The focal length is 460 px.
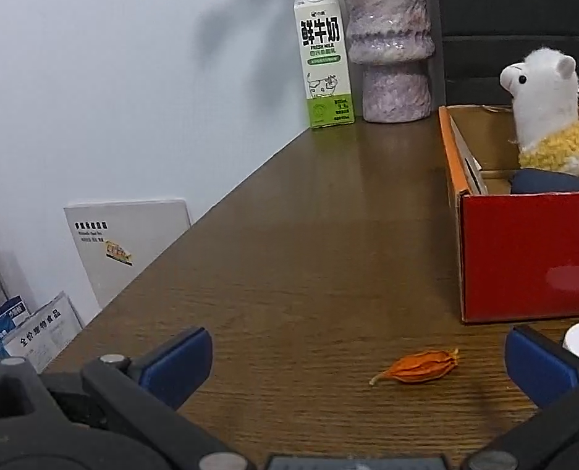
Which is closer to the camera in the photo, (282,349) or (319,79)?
(282,349)

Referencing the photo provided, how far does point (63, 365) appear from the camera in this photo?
0.854 feet

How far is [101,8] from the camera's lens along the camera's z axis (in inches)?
35.19

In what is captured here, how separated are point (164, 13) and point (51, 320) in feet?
3.207

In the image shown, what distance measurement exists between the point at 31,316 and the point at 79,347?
1.185 m

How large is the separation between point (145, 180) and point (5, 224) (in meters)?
0.700

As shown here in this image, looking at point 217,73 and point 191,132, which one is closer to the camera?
point 217,73

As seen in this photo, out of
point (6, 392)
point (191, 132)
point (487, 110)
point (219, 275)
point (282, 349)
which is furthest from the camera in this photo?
point (191, 132)

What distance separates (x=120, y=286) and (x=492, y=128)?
3.602 ft

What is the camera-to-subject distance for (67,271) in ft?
4.292

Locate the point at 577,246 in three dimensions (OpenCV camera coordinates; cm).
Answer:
(13.2, 0.7, 18.4)

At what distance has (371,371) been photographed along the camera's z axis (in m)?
0.213

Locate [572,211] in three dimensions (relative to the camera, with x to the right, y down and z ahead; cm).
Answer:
(12.5, -1.0, 17.7)

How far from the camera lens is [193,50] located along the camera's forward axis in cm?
86.3

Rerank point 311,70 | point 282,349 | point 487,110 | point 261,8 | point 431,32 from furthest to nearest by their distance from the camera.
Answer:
point 261,8 → point 311,70 → point 431,32 → point 487,110 → point 282,349

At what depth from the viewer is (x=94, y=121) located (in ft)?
3.370

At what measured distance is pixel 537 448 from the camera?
0.059 m

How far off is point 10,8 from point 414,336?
51.56 inches

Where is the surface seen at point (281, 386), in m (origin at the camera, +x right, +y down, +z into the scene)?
(-0.005, 0.073, 0.217)

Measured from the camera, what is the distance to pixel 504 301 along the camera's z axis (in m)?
0.210

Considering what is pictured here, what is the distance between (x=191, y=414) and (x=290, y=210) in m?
0.243

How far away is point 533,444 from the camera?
0.060 metres
